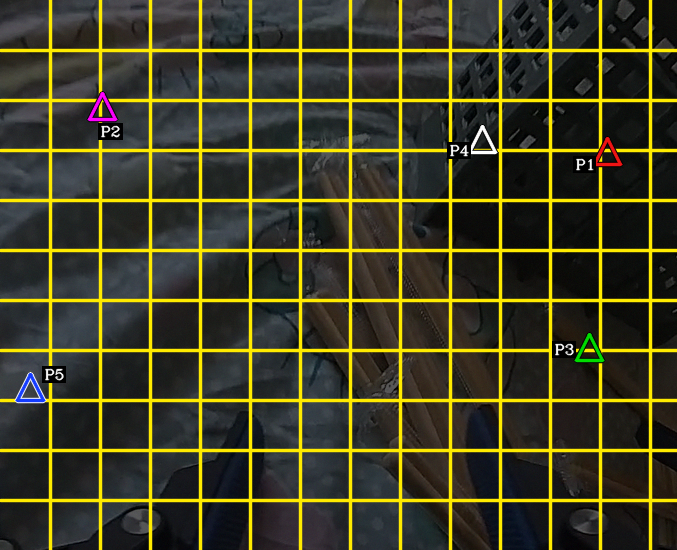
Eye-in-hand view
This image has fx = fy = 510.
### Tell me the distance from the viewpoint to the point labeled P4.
The depth of the point labeled P4 is 17.1 cm.

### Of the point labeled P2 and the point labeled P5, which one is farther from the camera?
Between the point labeled P5 and the point labeled P2, the more distant from the lens is the point labeled P2.

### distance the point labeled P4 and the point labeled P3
The direct distance between the point labeled P4 and the point labeled P3 works out to 10.5 cm.

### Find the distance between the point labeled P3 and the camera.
From where the picture was taken, the point labeled P3 is about 20.4 cm away.

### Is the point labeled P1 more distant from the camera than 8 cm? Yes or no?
yes

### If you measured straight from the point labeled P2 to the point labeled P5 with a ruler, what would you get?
Straight-line distance, the point labeled P2 to the point labeled P5: 10.0 cm.

